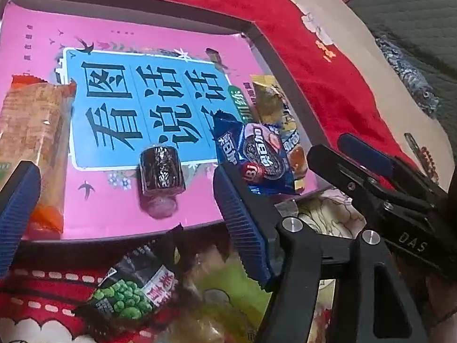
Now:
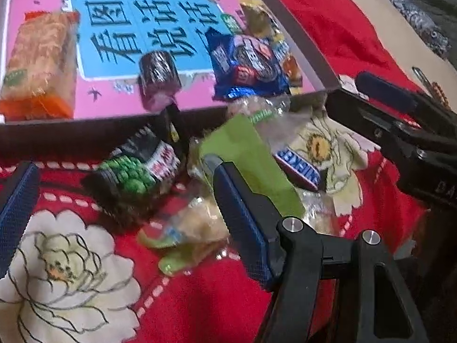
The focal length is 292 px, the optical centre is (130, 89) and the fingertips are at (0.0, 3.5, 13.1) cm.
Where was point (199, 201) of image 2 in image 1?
[194, 322]
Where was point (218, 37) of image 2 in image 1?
[226, 124]
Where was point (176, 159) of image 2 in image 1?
[175, 281]
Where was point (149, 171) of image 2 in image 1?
[146, 297]
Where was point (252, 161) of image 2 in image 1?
[254, 295]
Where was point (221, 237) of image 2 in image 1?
out of view
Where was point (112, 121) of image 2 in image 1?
[109, 243]
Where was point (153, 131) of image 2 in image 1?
[152, 251]
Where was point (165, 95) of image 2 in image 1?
[167, 199]
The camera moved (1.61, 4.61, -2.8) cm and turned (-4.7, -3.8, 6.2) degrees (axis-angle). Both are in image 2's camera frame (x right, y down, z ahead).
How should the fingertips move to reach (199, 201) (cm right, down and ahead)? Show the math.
Same point in image 1: (194, 322)
Lens distortion: too large to triangulate
Depth ≈ 14.6 cm
Right of the camera ≈ 3.7 cm
Down from the camera ≈ 6.0 cm
Offset = (right, down, depth) − fingertips = (3.7, 6.0, 14.6) − (0.0, 3.5, 13.1) = (3.7, 2.5, 1.5) cm
Would closing now pinch that exact spot? no
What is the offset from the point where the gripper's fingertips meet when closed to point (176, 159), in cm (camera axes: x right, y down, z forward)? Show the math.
Same point in image 1: (175, 281)
Lens distortion: too large to triangulate
Depth ≈ 16.0 cm
Right of the camera = (x − centre x) × depth / focal length = (176 − 130) × 16.0 / 292 = 2.5 cm
Down from the camera = (y − centre y) × depth / focal length = (159 − 89) × 16.0 / 292 = 3.8 cm
Offset = (right, down, depth) − fingertips = (2.5, 3.8, 16.0) − (0.0, 3.5, 13.1) = (2.5, 0.3, 2.9) cm
Would closing now pinch that exact spot? no
